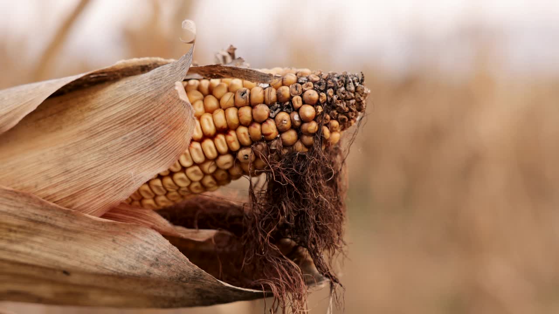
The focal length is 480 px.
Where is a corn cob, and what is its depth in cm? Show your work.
Pixel: (253, 128)
Edges: (126, 200), (361, 76)
Size in the image = sqrt((361 - 126)^2 + (200 - 76)^2) = 266 px
Actual size: about 11.5 cm
Distance = focal length * actual size / size in the image = 480 * 11.5 / 266 = 20.8 cm
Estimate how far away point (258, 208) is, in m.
0.229
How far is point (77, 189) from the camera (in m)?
0.203
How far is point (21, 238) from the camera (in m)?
0.204
